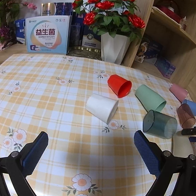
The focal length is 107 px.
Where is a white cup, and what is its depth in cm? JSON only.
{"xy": [102, 107], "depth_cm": 24.1}
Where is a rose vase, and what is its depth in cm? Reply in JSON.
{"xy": [113, 46], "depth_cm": 46.6}
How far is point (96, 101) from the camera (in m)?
0.253
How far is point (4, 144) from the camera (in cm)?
17.4
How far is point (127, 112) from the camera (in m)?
0.313
